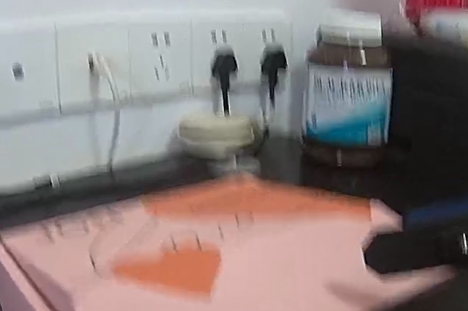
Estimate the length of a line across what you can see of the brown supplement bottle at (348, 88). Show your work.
True size ≈ 9.1 cm
Edges: (306, 86), (390, 91)
Apparent size = √((390 - 306)² + (91 - 86)²) = 84 px
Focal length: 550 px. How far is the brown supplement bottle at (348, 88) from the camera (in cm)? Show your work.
Distance from the camera = focal length × true size / apparent size = 550 × 9.1 / 84 = 59.6 cm
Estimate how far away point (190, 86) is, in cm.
63.4
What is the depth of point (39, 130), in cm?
53.2
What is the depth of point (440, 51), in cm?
57.1
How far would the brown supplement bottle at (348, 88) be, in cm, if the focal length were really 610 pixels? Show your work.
Distance from the camera = focal length × true size / apparent size = 610 × 9.1 / 84 = 66.1 cm
